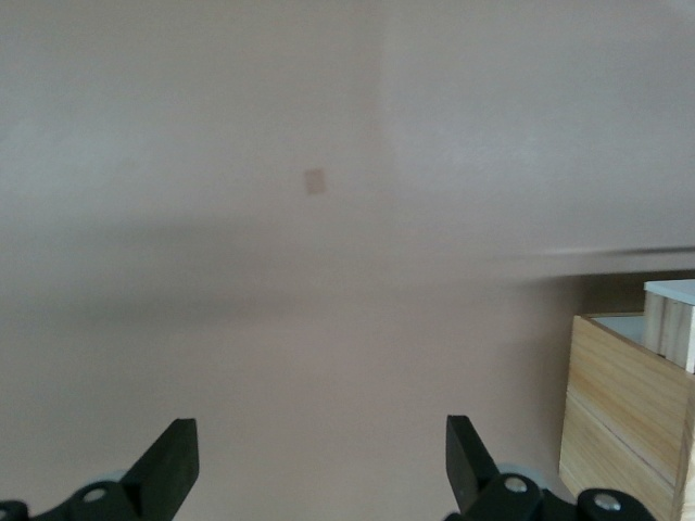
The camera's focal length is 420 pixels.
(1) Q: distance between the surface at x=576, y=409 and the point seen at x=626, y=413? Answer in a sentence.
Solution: The distance of the surface at x=576, y=409 from the point seen at x=626, y=413 is about 105 mm.
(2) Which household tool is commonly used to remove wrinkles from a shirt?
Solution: A clothes iron
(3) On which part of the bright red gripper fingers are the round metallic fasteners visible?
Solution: The fingers are black, not red; the fasteners are near their bases.
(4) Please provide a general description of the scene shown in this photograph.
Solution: The view is mostly a plain, pale surface with soft shadows and a small, slightly darker square mark. A light wooden box-like object stands at the right edge, with a smaller wooden piece with a pale top at its upper part. Two dark gripper fingers extend into view from the bottom.
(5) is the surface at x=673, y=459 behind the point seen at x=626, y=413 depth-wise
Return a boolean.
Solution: False
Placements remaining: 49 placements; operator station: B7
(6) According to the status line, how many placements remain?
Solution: 49 placements
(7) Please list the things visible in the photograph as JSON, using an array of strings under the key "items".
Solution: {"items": ["two black gripper fingers", "light wooden box-like object", "smaller wooden piece with a pale top", "small square mark", "plain pale surface"]}
